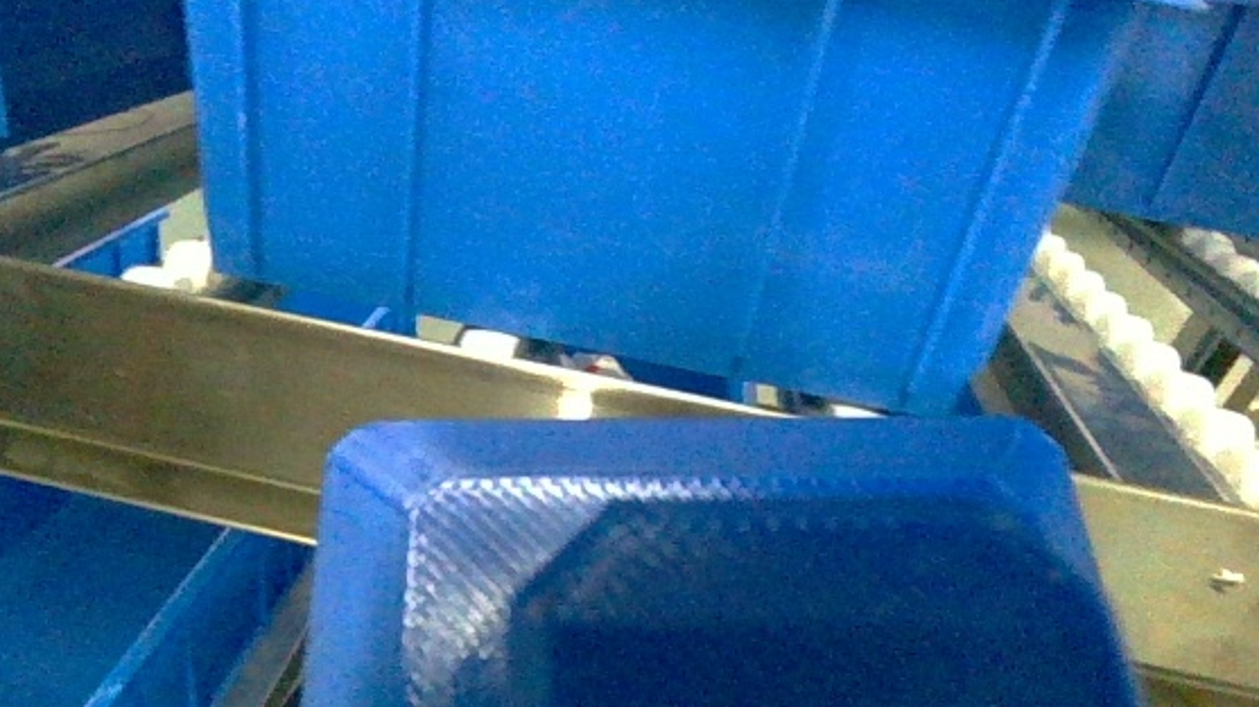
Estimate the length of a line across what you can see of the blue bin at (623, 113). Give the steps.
Real size ≈ 30.7 cm
Edge pixels: (192, 44), (1065, 184)
Size in the image = √((1065 - 192)² + (184 - 44)²) = 884 px
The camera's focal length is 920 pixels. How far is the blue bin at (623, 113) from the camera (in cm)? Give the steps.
Depth = focal length · real size / size in the image = 920 · 30.7 / 884 = 32.0 cm
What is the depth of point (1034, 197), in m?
0.302
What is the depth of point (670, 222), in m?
0.326
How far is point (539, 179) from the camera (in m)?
0.327
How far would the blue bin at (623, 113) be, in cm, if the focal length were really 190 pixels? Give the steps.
Depth = focal length · real size / size in the image = 190 · 30.7 / 884 = 6.6 cm
